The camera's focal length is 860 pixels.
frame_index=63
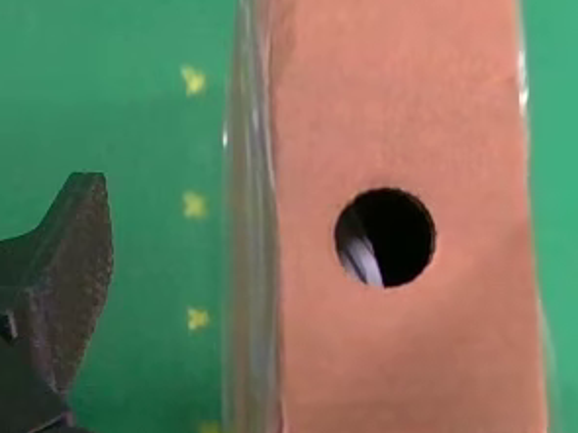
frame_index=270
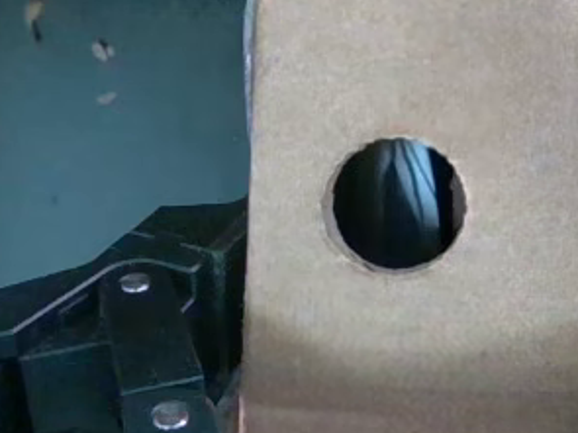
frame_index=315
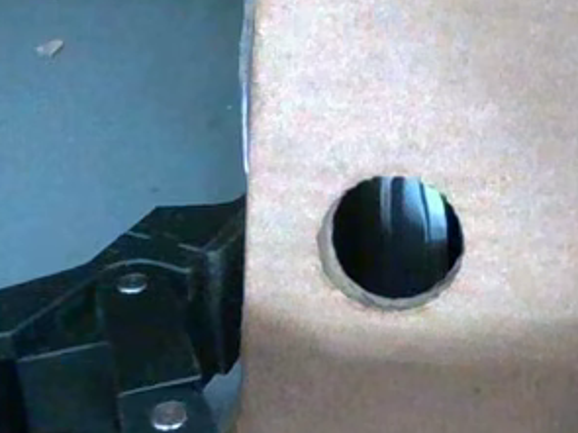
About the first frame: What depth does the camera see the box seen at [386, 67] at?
0.17 m
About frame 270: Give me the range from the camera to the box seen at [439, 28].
0.12 m
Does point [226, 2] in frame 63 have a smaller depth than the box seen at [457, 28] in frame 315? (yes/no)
no
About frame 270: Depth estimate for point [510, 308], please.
0.12 m
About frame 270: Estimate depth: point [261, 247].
0.12 m
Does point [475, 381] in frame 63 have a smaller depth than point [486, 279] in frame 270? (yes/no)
no
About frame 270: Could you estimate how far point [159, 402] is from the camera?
0.09 m
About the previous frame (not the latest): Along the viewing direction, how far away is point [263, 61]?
0.12 m
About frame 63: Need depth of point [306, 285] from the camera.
0.16 m
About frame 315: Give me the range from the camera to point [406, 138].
0.12 m
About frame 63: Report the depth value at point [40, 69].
0.41 m
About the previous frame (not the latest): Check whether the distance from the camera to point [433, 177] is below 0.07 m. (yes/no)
no
